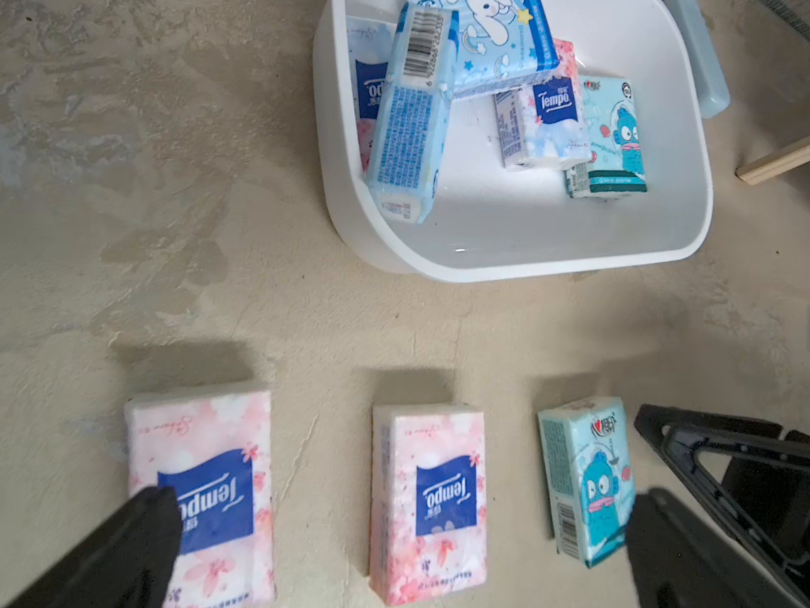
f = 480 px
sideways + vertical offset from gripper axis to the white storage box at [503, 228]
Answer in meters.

right by 0.057; down by 0.036

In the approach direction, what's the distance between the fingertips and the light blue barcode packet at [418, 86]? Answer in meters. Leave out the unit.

0.125

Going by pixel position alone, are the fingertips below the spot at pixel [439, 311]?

Yes

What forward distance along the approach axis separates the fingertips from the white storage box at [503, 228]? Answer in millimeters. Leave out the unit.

197

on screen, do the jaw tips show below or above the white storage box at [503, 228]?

Below

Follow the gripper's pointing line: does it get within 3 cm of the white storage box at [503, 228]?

No

